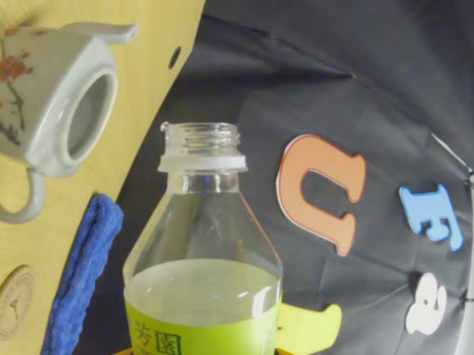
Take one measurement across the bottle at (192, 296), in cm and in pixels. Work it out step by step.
Actual size ≈ 5.6 cm
Edges: (125, 296), (280, 296)
Size in the image = 280 − 125 = 155 px
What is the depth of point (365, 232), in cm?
90.1
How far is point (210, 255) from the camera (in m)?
0.107
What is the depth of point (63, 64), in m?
0.100
